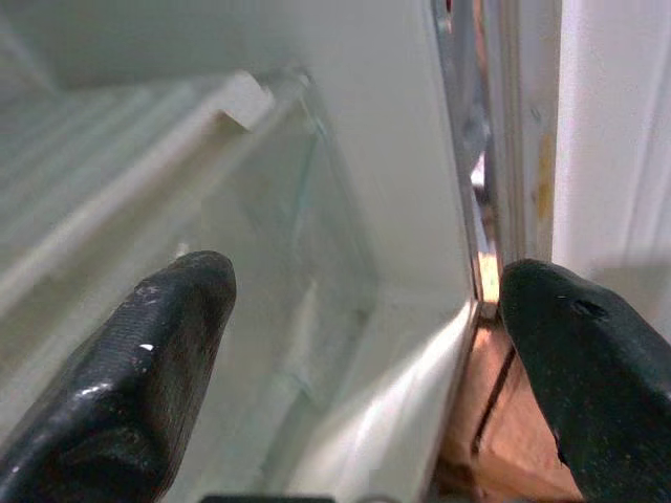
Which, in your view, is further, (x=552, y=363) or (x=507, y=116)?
(x=507, y=116)

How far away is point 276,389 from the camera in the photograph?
294 millimetres

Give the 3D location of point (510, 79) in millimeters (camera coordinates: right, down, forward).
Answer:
(90, -91, 218)

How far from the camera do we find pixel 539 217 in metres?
0.276

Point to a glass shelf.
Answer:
(210, 209)

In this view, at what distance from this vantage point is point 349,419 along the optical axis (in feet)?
1.064

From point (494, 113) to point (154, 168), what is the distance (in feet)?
0.598

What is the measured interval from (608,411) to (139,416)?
2.71 inches

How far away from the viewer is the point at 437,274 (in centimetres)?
35.6

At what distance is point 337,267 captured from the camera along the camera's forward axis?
1.119 ft

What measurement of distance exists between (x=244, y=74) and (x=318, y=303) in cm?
17.4

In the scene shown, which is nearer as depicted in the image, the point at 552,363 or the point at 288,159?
the point at 552,363

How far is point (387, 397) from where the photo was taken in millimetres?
330

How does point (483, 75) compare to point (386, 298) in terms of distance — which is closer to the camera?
point (483, 75)

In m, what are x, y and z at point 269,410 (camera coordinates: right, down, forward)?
(-0.047, 0.109, 0.291)

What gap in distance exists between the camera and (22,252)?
0.464 ft

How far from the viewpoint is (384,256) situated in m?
0.363
